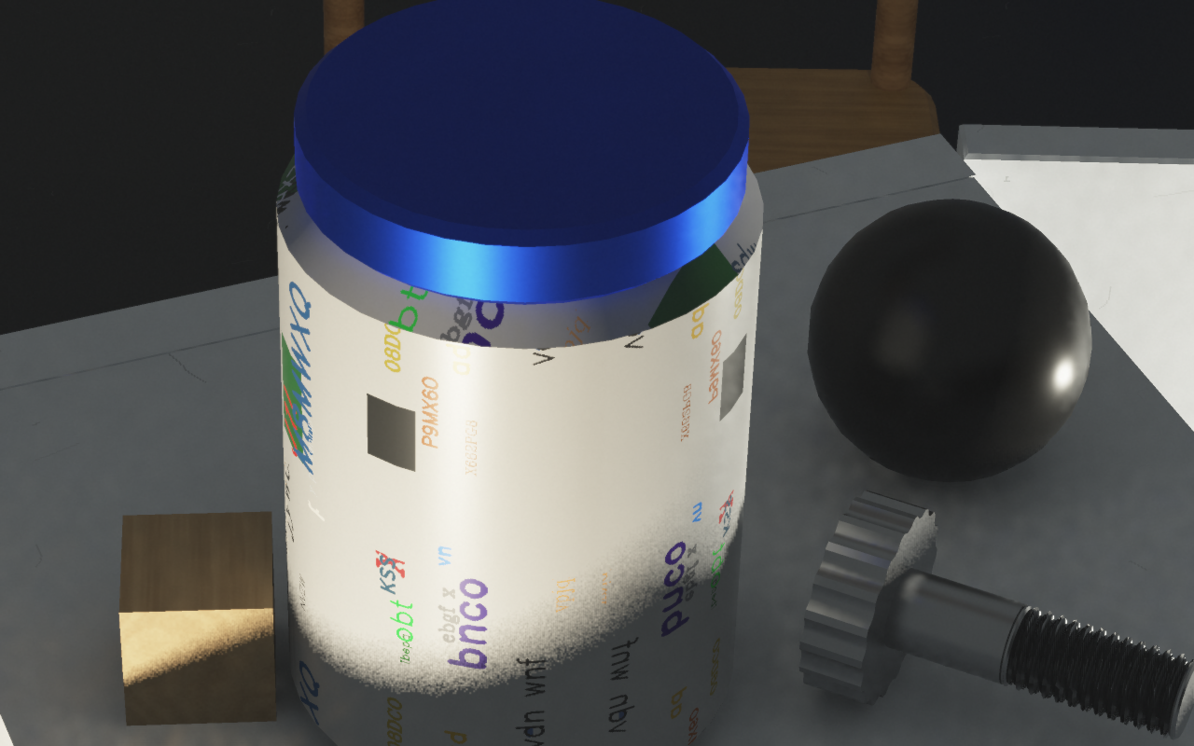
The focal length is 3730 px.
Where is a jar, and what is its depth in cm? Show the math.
Location: (516, 378)
Opposite edges: (281, 372), (752, 372)
Size in pixels = 752 - 281 = 471 px
Physical size ≈ 8.2 cm
Distance from the camera = focal length * physical size / size in pixels = 3730 * 8.2 / 471 = 64.9 cm
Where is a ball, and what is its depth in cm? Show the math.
Location: (950, 340)
Opposite edges: (849, 240), (1048, 439)
Size in pixels = sqrt((1048 - 849)^2 + (439 - 240)^2) = 281 px
Physical size ≈ 5.6 cm
Distance from the camera = focal length * physical size / size in pixels = 3730 * 5.6 / 281 = 74.3 cm
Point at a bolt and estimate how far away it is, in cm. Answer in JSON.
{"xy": [965, 628], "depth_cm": 68.5}
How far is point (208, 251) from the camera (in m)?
3.21
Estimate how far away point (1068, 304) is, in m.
0.73
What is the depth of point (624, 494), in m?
0.63
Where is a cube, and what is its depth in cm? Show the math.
Location: (198, 618)
Opposite edges: (194, 514), (200, 723)
Size in pixels = sqrt((200 - 194)^2 + (723 - 514)^2) = 209 px
Physical size ≈ 3.9 cm
Distance from the camera = focal length * physical size / size in pixels = 3730 * 3.9 / 209 = 69.6 cm
